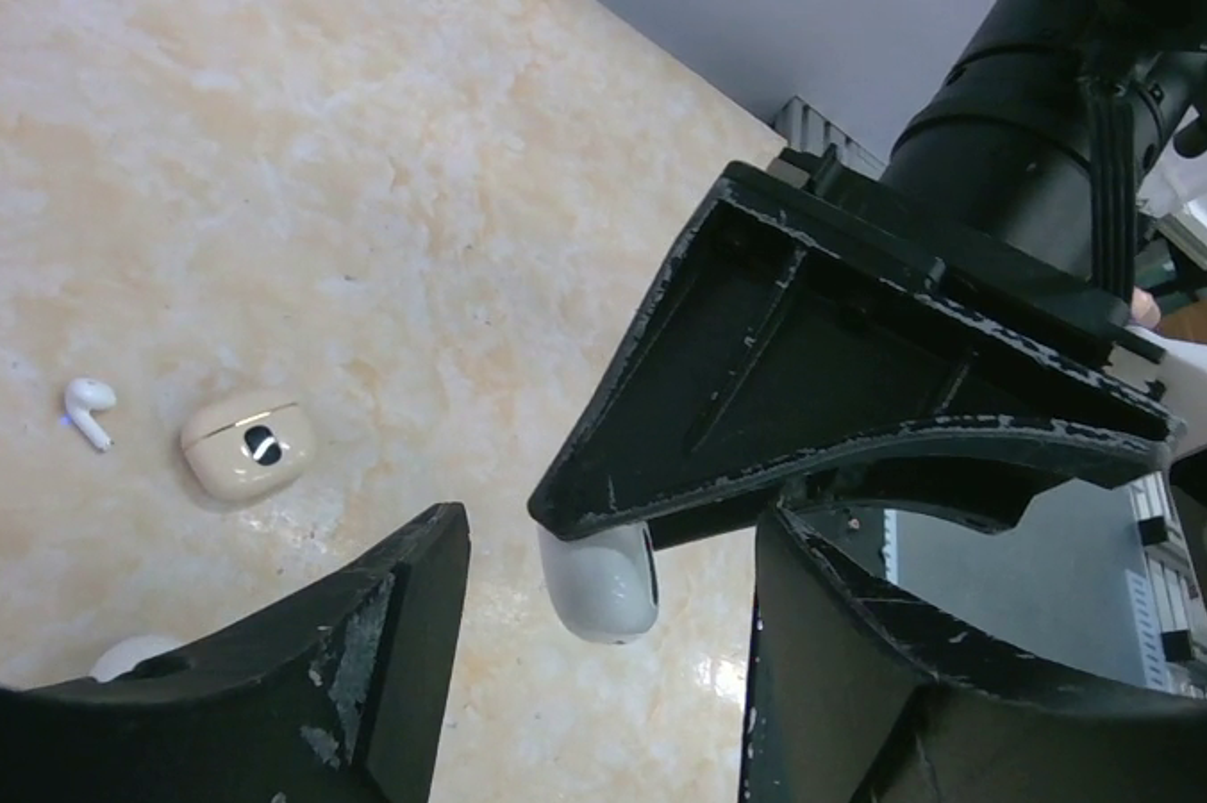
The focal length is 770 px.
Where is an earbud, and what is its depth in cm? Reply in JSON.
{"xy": [90, 397], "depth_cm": 32.3}
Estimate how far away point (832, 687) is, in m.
0.093
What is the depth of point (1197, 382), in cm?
15.9
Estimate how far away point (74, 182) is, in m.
0.364
